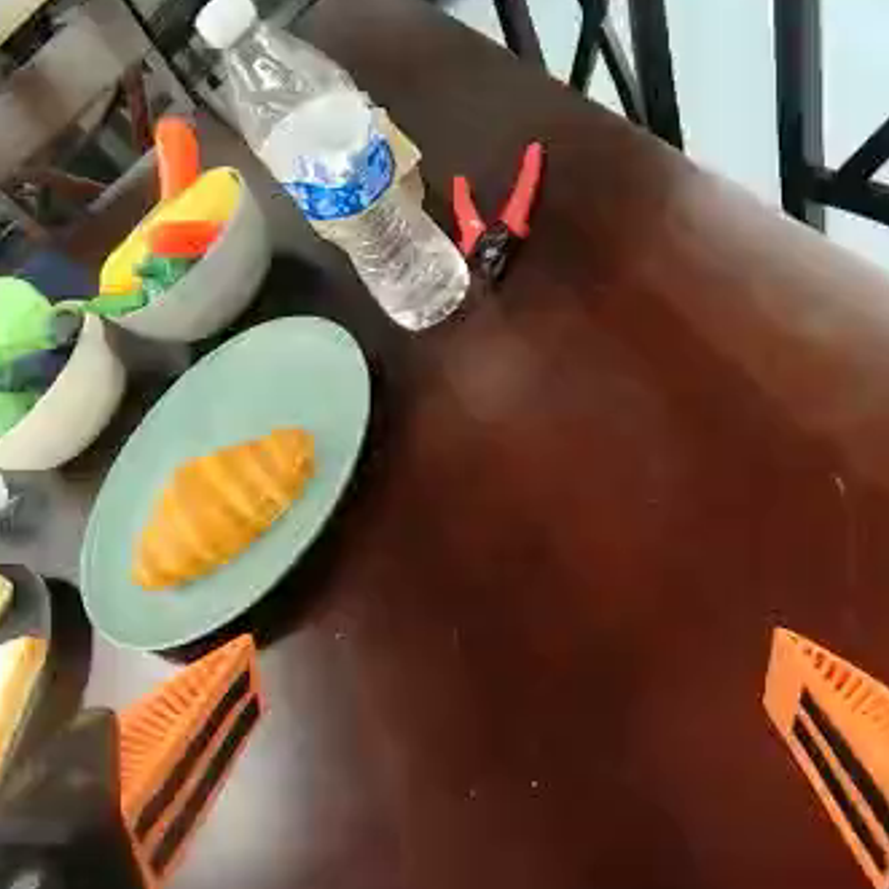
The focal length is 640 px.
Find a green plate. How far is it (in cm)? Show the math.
Pixel: (320, 374)
Endpoints: (108, 638), (347, 330)
Size in the image = sqrt((347 - 108)**2 + (638 - 330)**2) = 390 px
Real size ~ 24.9 cm
Distance from the camera = focal length * real size / size in the image = 640 * 24.9 / 390 = 40.9 cm
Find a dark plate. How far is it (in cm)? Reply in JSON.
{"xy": [60, 696], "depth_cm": 42.4}
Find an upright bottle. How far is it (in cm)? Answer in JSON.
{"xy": [331, 170], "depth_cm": 33.2}
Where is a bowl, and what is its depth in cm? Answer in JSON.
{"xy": [63, 425], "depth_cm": 52.1}
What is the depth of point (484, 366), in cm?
38.4
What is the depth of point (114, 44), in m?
0.844
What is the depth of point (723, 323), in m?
0.320
